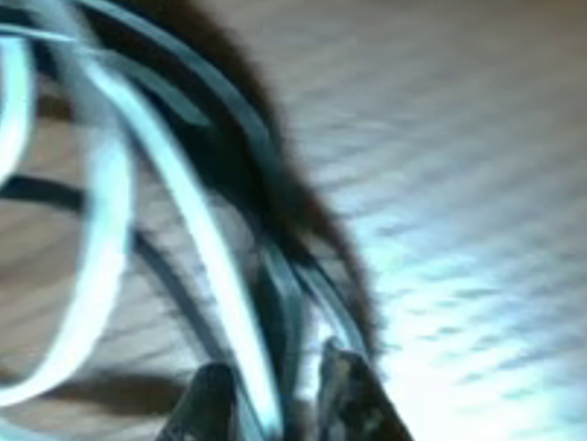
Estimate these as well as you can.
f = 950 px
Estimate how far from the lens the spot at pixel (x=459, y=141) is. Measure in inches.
6.2 in
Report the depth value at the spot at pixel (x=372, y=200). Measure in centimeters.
16.4 cm
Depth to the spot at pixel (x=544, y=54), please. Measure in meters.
0.152 m
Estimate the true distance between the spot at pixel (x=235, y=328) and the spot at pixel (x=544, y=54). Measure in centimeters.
6.7 cm
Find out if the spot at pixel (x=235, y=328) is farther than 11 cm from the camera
yep
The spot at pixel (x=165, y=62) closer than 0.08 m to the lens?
nope
